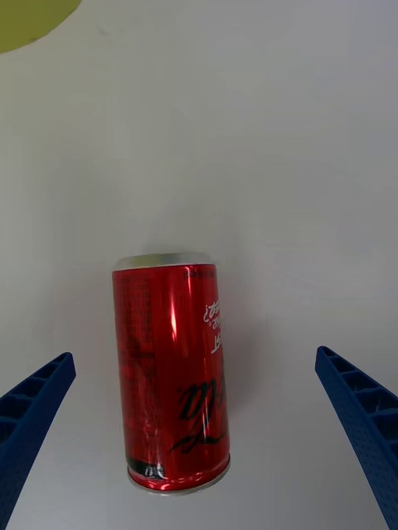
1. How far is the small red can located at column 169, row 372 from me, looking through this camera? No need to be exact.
About 14 cm
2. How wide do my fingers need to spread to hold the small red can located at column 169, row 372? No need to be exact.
About 5 cm
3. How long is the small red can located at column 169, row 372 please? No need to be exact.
About 10 cm
